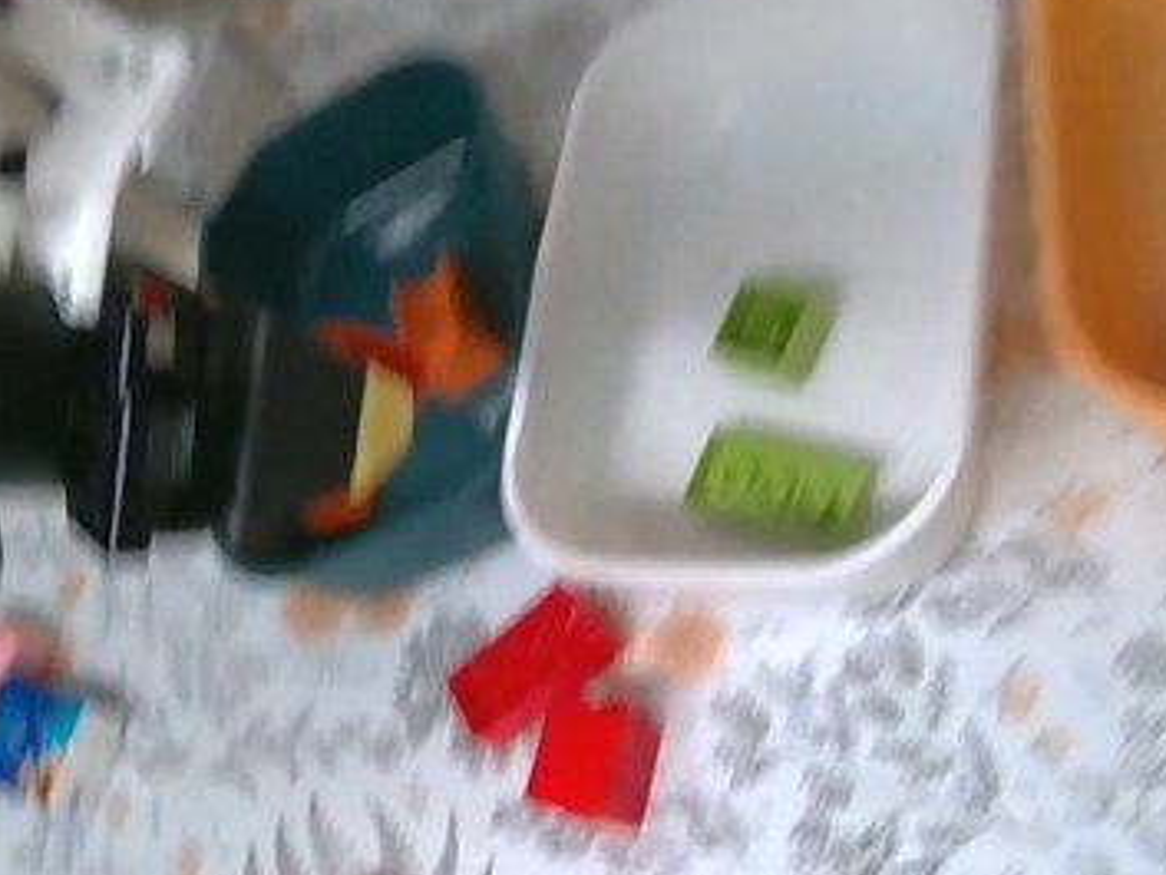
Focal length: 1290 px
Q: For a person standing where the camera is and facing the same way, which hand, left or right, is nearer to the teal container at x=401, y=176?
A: left
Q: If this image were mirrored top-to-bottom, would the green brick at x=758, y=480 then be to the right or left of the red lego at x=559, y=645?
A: right
